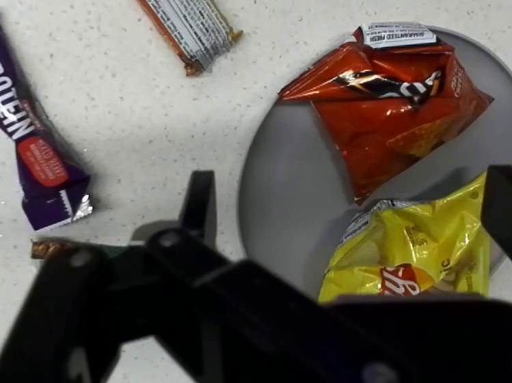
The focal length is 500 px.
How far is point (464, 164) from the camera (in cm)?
42.6
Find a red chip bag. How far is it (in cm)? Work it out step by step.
Location: (396, 97)
Endpoints: (331, 138), (453, 48)
Size in pixels = sqrt((453 - 331)**2 + (138 - 48)**2) = 152 px
Actual size ~ 10.3 cm
Depth = focal length * actual size / size in pixels = 500 * 10.3 / 152 = 33.9 cm
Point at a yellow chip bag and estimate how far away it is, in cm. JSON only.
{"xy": [411, 252], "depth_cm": 40.0}
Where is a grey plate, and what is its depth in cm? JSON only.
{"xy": [295, 213], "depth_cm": 39.9}
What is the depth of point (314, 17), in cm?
36.7
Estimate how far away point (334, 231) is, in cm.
41.1
